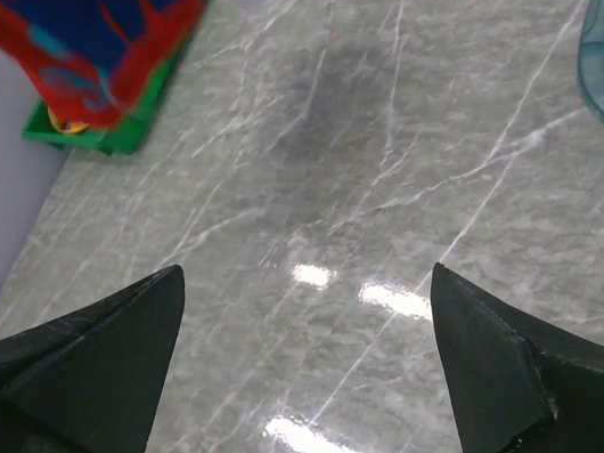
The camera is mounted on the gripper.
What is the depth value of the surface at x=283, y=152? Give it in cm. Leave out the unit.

54.0

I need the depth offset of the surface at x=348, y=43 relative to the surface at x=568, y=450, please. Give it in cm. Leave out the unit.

48.6

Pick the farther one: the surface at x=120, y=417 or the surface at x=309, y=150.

surface at x=309, y=150

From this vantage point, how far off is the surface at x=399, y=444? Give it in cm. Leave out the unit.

36.1

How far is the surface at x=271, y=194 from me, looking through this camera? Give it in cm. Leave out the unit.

52.5

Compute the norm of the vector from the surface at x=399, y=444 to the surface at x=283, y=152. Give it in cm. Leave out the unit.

33.6

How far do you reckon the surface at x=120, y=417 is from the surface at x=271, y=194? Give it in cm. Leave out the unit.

42.8

